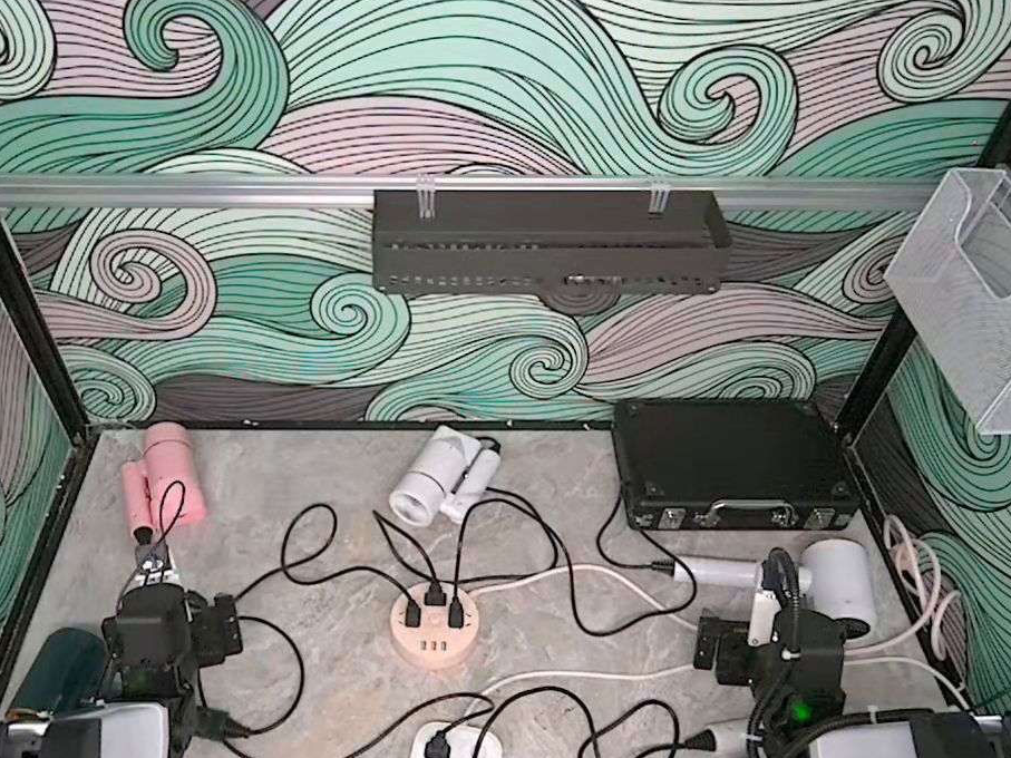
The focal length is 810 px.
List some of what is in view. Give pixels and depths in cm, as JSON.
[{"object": "black cable of folded dryer", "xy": [435, 594], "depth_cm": 99.0}, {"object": "black cable of front dryer", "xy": [708, 739], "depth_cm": 89.1}]
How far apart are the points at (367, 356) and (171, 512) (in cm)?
35.6
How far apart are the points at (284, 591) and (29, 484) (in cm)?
41.4
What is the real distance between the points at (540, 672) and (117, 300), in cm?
75.0
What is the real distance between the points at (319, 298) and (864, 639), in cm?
82.0
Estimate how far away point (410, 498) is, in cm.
107.6
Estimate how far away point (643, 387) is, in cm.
123.3
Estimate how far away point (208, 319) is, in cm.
113.6
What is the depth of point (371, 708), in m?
0.94
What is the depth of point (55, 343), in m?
1.16
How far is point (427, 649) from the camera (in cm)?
96.0
